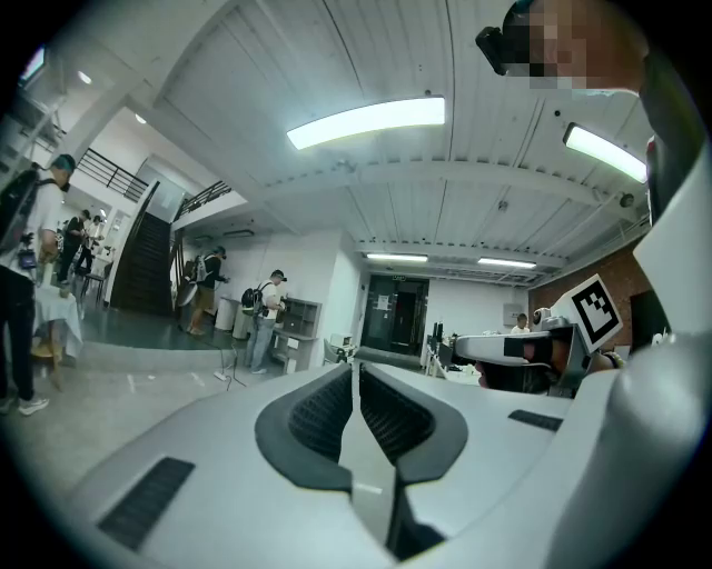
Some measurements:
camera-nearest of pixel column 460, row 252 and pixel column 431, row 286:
Pixel column 460, row 252
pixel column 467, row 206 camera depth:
217cm
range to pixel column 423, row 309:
516cm
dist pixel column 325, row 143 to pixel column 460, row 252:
328cm
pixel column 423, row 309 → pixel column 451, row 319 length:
92cm
